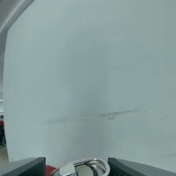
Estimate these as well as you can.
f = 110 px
pixel column 84, row 107 depth from viewpoint (cm): 43
pixel column 137, row 69 camera distance (cm): 36
real distance pixel column 97, row 135 to pixel column 137, row 69 (cm): 27
